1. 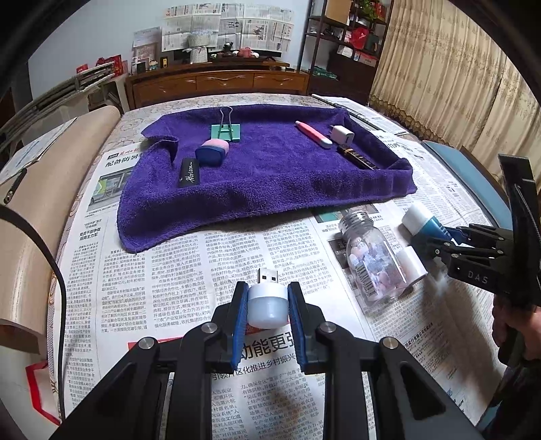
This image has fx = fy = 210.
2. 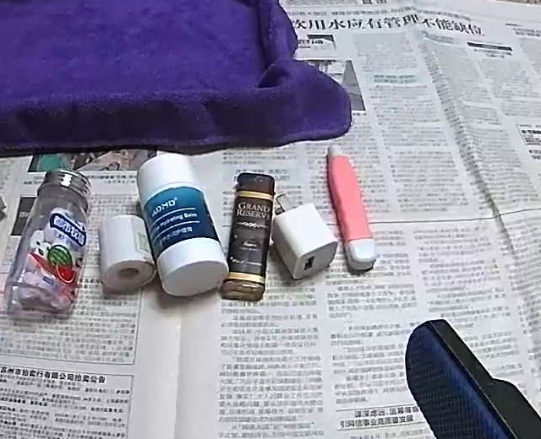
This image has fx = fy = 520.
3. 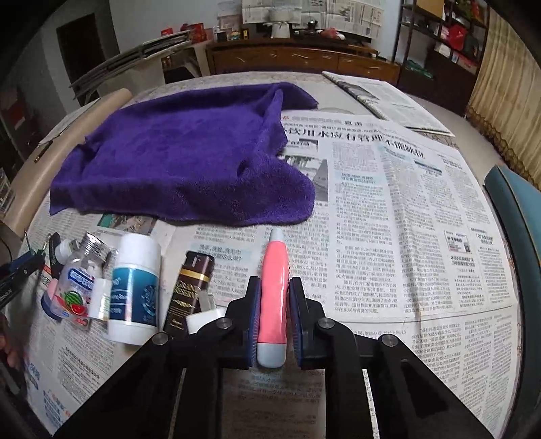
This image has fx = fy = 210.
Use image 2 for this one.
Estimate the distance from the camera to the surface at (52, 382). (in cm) 24.3 cm
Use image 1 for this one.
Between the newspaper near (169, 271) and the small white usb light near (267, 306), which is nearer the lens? The small white usb light
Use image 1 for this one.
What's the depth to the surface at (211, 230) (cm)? 17.8 cm
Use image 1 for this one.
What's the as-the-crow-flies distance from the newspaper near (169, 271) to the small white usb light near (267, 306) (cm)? 9.1 cm
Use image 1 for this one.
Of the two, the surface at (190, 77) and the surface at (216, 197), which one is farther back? The surface at (190, 77)
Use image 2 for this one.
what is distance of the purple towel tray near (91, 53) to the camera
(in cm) 38.8 cm
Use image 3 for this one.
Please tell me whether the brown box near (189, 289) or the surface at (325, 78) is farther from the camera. The surface at (325, 78)
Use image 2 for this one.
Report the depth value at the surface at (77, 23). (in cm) 41.4 cm
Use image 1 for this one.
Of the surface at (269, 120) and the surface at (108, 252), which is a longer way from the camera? The surface at (269, 120)
